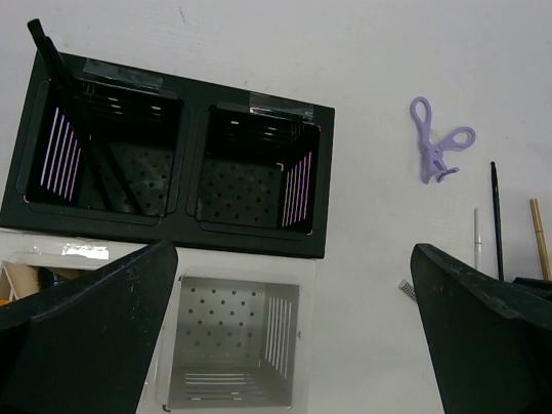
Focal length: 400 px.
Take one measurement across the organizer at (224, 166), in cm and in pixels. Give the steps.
Real span ≈ 18.5 cm
Edge pixels: (16, 138), (329, 177)
Span in pixels = √((329 - 16)² + (177 - 138)²) = 315 px
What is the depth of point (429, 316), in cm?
12.9
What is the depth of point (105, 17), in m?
0.37
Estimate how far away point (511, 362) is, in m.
0.08
